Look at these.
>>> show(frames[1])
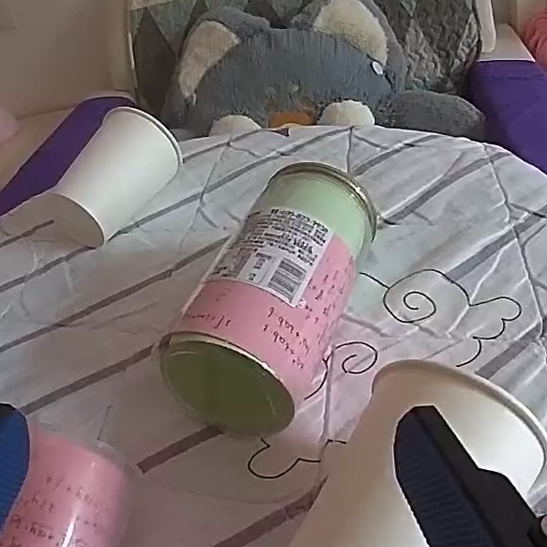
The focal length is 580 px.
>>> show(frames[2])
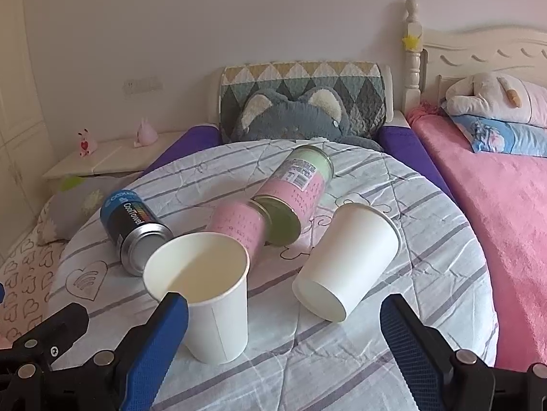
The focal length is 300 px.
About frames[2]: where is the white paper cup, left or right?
Right
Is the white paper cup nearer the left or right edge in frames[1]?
Left
